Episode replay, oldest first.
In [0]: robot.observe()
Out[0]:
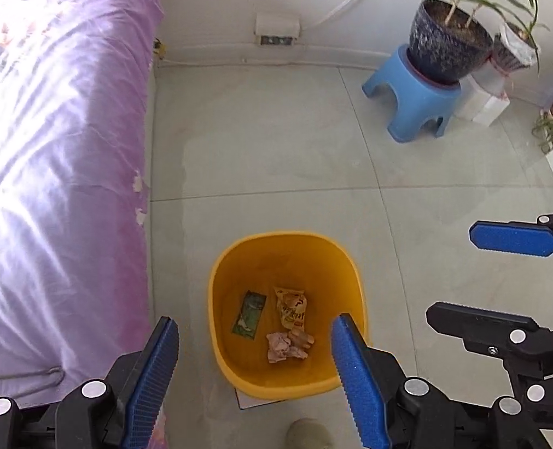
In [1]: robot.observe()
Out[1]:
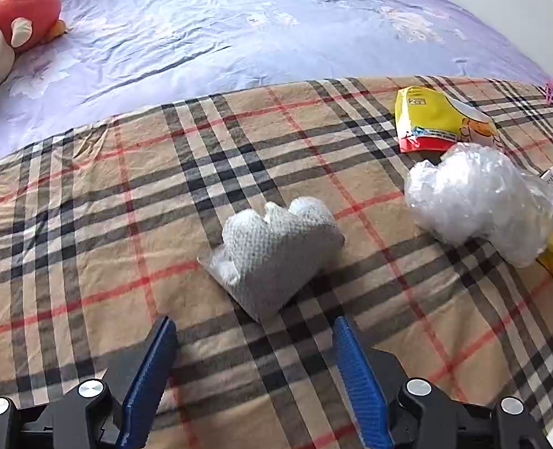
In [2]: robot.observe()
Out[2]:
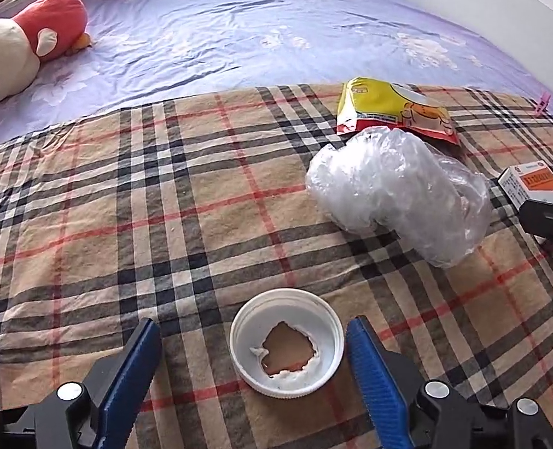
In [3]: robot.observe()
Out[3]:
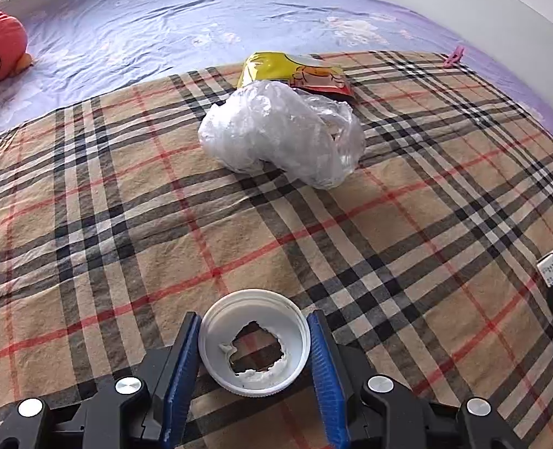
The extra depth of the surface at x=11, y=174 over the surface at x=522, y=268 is 1.1 inches.
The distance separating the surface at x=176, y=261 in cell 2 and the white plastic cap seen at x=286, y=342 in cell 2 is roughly 2.3 inches.
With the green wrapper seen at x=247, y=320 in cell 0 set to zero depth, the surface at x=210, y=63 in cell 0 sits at 17.1 inches.
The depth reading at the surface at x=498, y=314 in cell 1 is 5.2 inches.
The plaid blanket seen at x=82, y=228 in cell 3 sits 6.0 inches from the camera.
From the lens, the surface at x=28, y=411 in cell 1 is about 2.3 inches away.
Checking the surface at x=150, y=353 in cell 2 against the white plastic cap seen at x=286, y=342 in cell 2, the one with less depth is the surface at x=150, y=353 in cell 2.
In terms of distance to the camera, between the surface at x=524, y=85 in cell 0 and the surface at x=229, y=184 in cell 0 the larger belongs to the surface at x=524, y=85 in cell 0.
